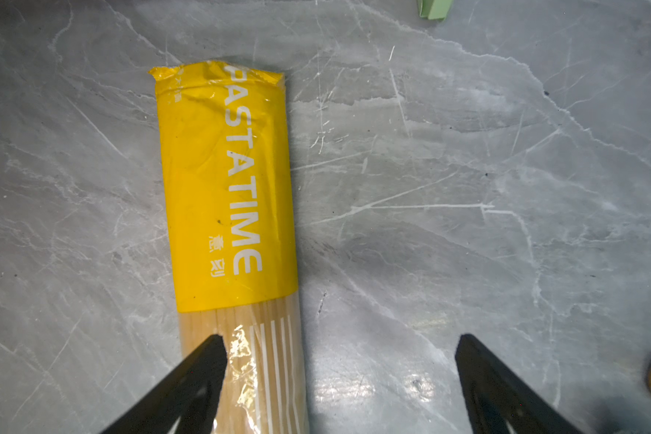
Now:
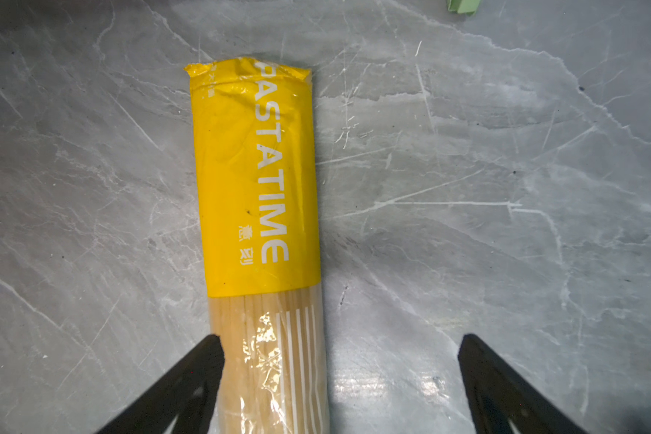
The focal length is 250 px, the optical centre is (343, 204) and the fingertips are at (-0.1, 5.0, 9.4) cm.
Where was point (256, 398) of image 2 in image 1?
[229, 416]
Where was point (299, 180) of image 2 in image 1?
[272, 187]
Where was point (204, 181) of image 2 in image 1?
[172, 189]
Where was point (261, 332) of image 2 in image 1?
[234, 346]
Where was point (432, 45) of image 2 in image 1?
[405, 50]
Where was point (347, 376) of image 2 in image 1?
[327, 386]
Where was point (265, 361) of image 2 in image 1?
[239, 376]
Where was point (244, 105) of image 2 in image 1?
[213, 110]
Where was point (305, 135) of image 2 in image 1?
[278, 140]
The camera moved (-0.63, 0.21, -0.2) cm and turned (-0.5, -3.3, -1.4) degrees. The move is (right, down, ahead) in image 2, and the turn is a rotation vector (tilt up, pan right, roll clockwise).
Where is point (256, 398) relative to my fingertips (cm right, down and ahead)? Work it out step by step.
Same point in image 1: (229, 416)
Lens distortion: small
Corrected for the turn = (229, 416) rotated by (0.5, 3.3, 1.4) degrees = (242, 405)
Disparity in x = 242 - 256 = -14 px
Pixels from centre = 242 - 343 = -101 px
Depth = (focal length × move right - pixels from centre × move ahead) / disparity = (250 × (-0.63) - (-101) × (-0.2)) / (-14) = (-157.5 - 20.2) / (-14) = -177.7 / (-14) = 12.7 cm
Right of the camera ≈ -4.5 cm
Down from the camera ≈ 9.2 cm
Offset = (right, down, depth) - fingertips = (-4.5, 9.2, 12.7) - (-0.1, 5.0, 9.4) = (-4.4, 4.2, 3.3) cm
Between the fingers? no
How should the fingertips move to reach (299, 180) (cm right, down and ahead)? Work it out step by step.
Same point in image 1: (272, 187)
Lens distortion: small
Corrected for the turn = (272, 187) rotated by (0.5, 3.3, 1.4) degrees = (288, 184)
Disparity in x = 288 - 299 = -11 px
Pixels from centre = 288 - 343 = -55 px
Depth = (focal length × move right - pixels from centre × move ahead) / disparity = (250 × (-0.63) - (-55) × (-0.2)) / (-11) = (-157.5 - 11) / (-11) = -168.5 / (-11) = 15.3 cm
Right of the camera = (x - centre x) × depth / focal length = (299 - 343) × 15.3 / 250 = -2.7 cm
Down from the camera = (y - centre y) × depth / focal length = (180 - 204) × 15.3 / 250 = -1.5 cm
Offset = (right, down, depth) - fingertips = (-2.7, -1.5, 15.3) - (-0.1, 5.0, 9.4) = (-2.6, -6.5, 5.9) cm
Between the fingers? no
